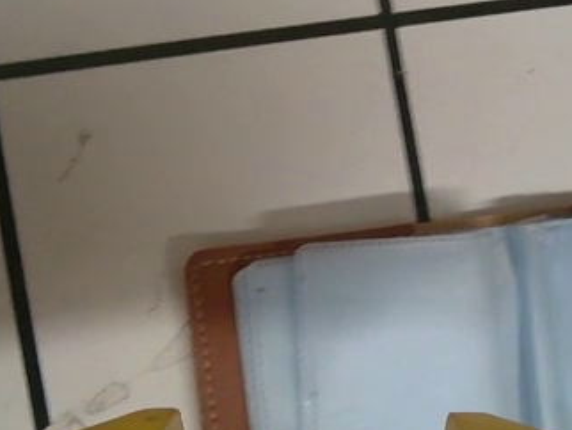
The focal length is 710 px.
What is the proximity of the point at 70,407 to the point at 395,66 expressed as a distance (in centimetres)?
11.5

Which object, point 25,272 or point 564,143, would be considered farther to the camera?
point 564,143

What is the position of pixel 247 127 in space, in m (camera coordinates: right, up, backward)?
(-0.009, 0.022, -0.173)

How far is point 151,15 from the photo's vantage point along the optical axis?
0.557ft

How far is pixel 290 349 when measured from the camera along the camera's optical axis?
0.571 ft

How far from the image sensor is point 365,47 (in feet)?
0.584

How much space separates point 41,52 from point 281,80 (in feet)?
0.188

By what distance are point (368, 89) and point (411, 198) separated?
3.0cm

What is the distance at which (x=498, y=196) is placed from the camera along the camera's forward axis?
184 millimetres

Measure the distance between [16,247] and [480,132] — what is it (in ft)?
0.389

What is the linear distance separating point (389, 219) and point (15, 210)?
9.0 cm

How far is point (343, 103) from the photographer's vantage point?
0.177 meters

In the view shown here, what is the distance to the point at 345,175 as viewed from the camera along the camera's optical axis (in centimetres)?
17.7

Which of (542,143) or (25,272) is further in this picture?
(542,143)

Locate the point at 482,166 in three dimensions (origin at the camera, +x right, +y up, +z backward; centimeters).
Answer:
(5.2, 1.3, -18.3)

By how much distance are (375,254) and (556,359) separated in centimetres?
5.2

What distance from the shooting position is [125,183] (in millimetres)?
168

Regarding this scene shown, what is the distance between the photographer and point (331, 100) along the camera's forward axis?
0.177m

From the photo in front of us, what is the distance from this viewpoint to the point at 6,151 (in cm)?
16.4

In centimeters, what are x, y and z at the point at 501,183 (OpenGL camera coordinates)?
(5.7, 0.8, -18.4)
